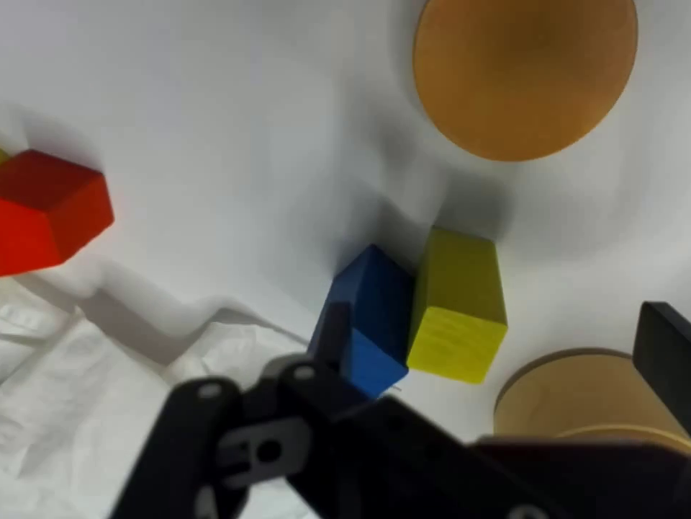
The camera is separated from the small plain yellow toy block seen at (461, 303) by 0.18 metres.
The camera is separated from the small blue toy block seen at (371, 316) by 0.19 metres.
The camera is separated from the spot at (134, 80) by 0.21 metres.
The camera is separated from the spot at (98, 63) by 0.21 metres.
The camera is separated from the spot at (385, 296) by 0.21 metres.
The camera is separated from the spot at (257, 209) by 0.23 metres.
